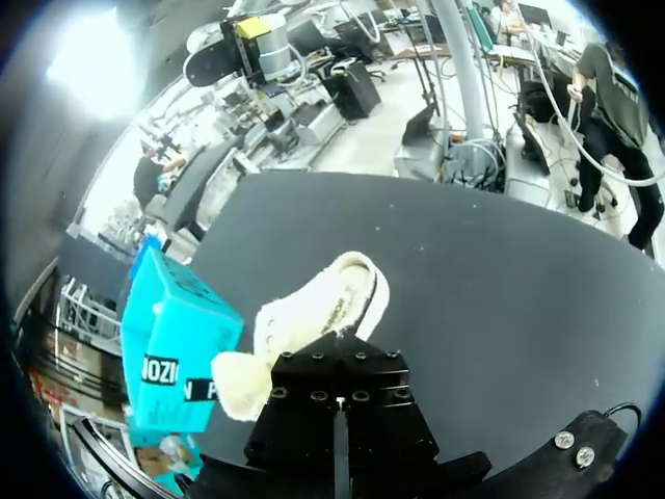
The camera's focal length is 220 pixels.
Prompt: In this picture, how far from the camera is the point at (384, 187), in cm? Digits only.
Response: 34.8

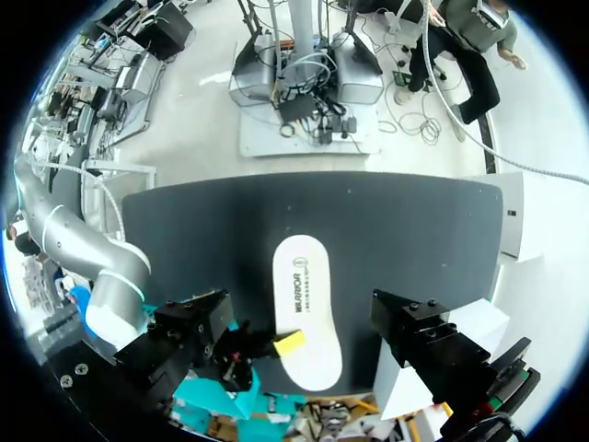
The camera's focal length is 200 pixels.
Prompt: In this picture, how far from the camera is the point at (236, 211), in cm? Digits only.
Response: 40.0

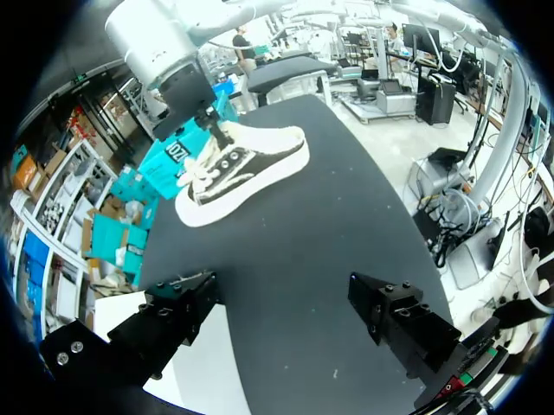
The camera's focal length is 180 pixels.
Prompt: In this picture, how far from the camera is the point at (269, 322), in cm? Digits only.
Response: 25.6

